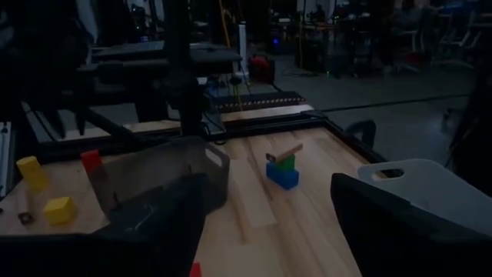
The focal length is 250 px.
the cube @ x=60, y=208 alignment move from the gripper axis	308 mm to the left, 184 mm down
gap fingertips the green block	353 mm
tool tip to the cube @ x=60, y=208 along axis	229 mm
